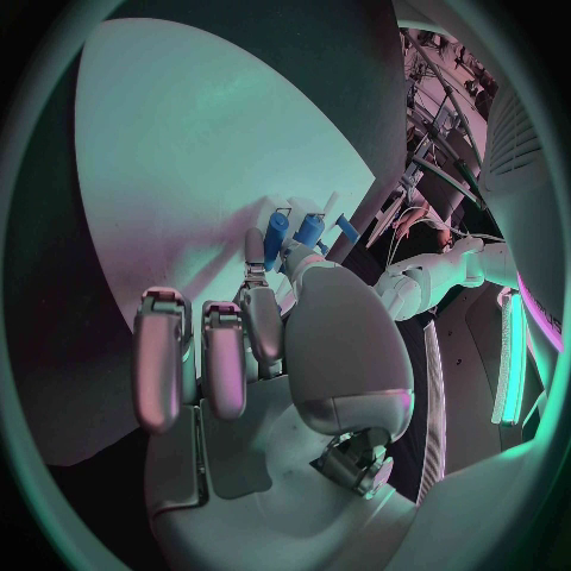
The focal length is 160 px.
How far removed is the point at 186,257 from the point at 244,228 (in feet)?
0.160

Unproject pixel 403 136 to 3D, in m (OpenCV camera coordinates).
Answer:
(0.268, -0.261, 0.229)

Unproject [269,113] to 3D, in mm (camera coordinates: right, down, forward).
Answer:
(-7, -79, 71)

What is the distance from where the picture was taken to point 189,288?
0.390 ft

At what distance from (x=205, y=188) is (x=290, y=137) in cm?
6.4

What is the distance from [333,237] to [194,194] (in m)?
0.281

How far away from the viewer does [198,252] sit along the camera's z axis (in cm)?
10.3

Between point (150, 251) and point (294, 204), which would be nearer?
point (150, 251)

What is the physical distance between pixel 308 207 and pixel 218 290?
0.110m

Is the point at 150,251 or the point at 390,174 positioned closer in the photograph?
the point at 150,251

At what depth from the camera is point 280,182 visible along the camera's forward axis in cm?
11.6

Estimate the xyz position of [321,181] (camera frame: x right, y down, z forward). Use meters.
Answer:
(0.043, -0.088, 0.154)

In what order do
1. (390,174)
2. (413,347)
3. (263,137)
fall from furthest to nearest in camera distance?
(413,347) > (390,174) > (263,137)

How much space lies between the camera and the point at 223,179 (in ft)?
0.268

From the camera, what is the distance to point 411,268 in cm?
32.4

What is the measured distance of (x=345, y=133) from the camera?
0.409ft

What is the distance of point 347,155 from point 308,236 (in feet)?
0.322

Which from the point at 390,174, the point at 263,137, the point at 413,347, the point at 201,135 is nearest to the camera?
the point at 201,135

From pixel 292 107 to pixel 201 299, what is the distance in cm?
14.4

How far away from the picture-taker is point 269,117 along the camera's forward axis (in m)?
0.073

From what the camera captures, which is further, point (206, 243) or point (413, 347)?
point (413, 347)

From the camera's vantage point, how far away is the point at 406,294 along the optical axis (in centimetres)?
31.0

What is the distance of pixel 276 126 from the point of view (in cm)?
8.0
